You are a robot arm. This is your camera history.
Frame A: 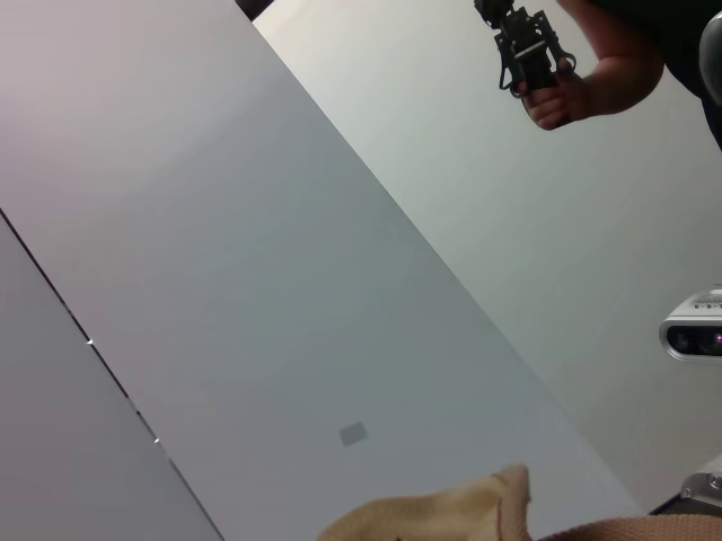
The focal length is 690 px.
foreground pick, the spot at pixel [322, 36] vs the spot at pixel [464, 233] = The spot at pixel [464, 233].
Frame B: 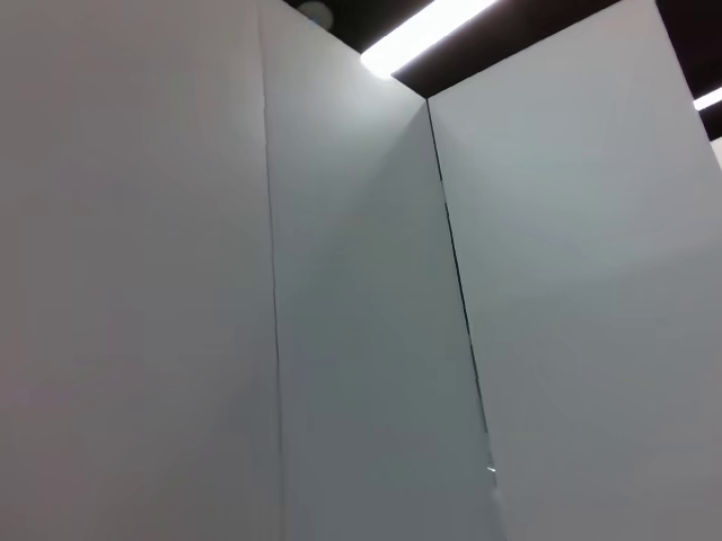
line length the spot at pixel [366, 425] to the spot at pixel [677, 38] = 370 cm.
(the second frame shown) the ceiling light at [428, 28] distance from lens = 322 cm.
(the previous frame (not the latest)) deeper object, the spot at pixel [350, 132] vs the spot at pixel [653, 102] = The spot at pixel [350, 132].
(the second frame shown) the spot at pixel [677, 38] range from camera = 374 cm.
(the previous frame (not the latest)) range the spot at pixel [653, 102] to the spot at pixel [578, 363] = 82 cm.
